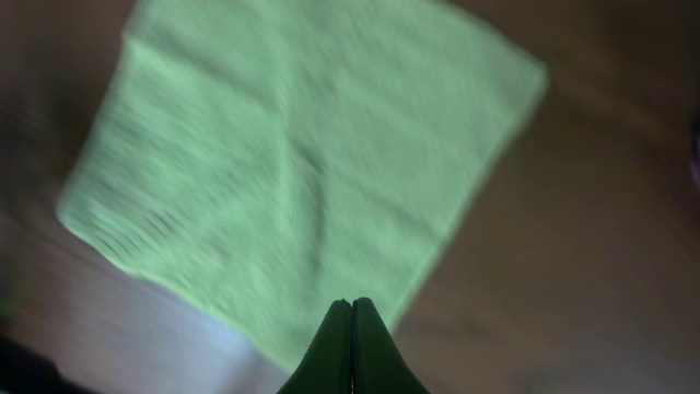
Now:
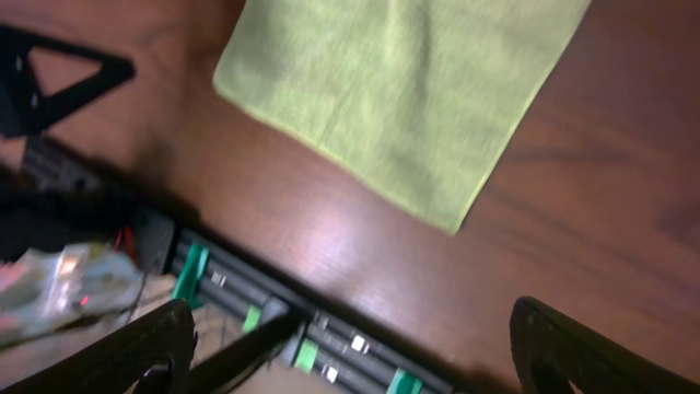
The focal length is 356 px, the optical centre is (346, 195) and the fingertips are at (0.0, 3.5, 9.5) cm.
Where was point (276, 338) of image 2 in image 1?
out of view
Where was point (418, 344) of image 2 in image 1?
out of view
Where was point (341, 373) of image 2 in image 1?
out of view
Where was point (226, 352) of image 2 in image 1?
out of view
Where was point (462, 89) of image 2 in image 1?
[355, 263]
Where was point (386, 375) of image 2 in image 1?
out of view
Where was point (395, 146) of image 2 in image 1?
[290, 319]
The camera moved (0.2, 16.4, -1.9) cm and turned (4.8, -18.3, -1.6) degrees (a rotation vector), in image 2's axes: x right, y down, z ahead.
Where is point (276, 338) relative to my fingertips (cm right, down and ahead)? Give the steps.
Same point in image 1: out of view, so can't triangulate
Estimated depth: about 29.1 cm
Right of the camera = (x - centre x) * depth / focal length = (276 - 346) * 29.1 / 356 = -5.7 cm
Down from the camera = (y - centre y) * depth / focal length = (338 - 195) * 29.1 / 356 = 11.7 cm
From the fingertips = (right, down, depth) - fingertips = (-5.7, 11.7, 29.1) - (0.0, 3.5, 9.5) = (-5.7, 8.2, 19.6) cm
Between the fingers? no
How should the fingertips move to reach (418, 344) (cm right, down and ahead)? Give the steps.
Same point in image 1: out of view, so can't triangulate
Estimated depth: about 30.2 cm
Right of the camera = (x - centre x) * depth / focal length = (418 - 346) * 30.2 / 356 = 6.1 cm
Down from the camera = (y - centre y) * depth / focal length = (344 - 195) * 30.2 / 356 = 12.6 cm
From the fingertips = (right, down, depth) - fingertips = (6.1, 12.6, 30.2) - (0.0, 3.5, 9.5) = (6.1, 9.1, 20.7) cm
Between the fingers? no
